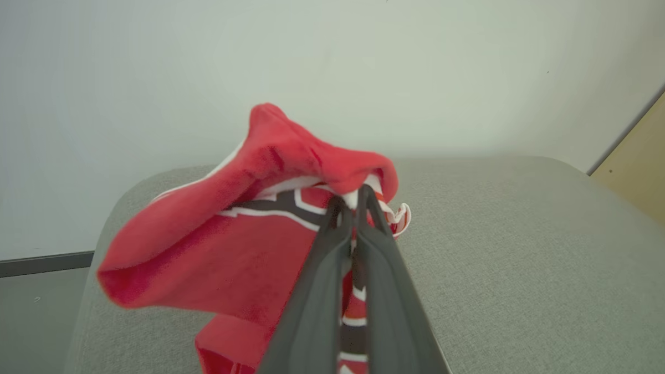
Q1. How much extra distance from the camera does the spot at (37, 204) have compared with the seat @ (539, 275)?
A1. 13.2 cm

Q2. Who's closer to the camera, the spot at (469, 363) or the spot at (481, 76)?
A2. The spot at (469, 363)

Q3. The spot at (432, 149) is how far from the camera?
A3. 59.3 cm

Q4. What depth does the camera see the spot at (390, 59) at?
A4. 43.1 cm

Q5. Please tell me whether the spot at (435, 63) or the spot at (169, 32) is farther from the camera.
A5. The spot at (435, 63)

